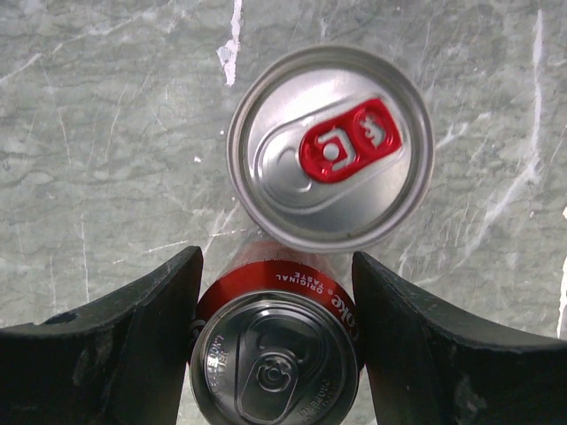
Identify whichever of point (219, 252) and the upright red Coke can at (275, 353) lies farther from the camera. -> point (219, 252)
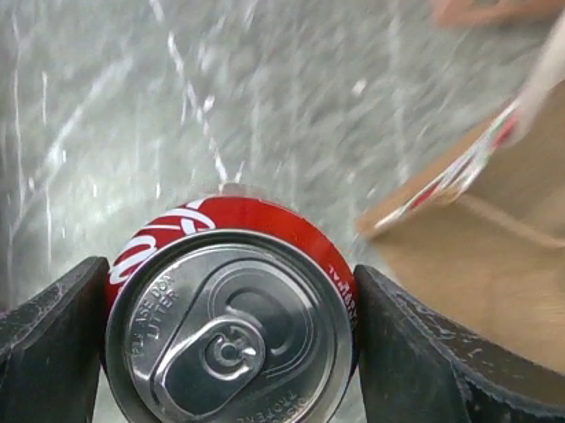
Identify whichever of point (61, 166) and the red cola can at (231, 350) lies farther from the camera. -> point (61, 166)
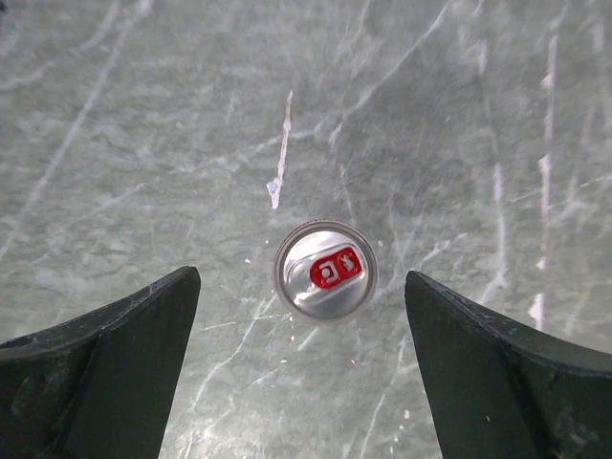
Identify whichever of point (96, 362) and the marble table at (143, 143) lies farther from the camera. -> the marble table at (143, 143)
